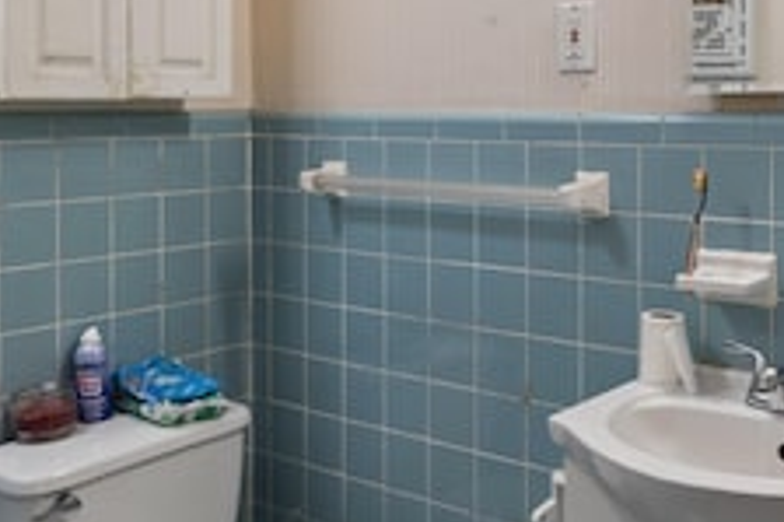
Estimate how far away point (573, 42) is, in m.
1.784
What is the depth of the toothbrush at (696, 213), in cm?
163.2
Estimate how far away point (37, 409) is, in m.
1.812
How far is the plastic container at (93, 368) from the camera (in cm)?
189.2
